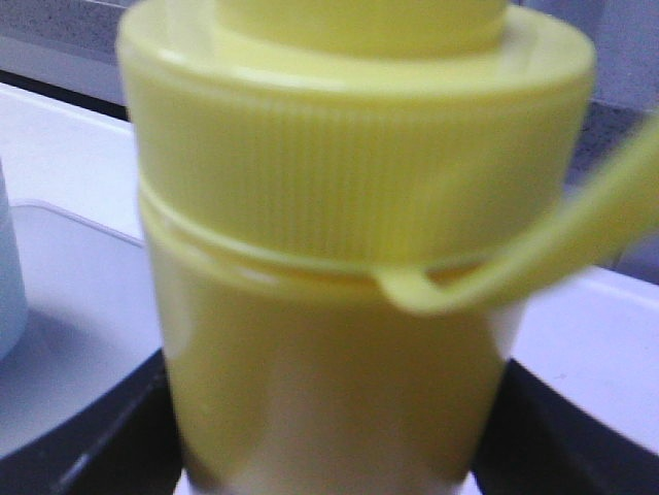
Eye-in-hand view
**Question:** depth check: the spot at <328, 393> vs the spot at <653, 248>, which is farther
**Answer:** spot at <653, 248>

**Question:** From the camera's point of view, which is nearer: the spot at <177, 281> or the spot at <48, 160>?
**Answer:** spot at <177, 281>

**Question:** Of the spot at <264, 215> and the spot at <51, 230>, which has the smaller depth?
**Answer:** spot at <264, 215>

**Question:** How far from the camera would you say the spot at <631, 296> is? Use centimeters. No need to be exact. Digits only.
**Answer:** 28

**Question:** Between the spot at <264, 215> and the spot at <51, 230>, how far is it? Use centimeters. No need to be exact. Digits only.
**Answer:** 24

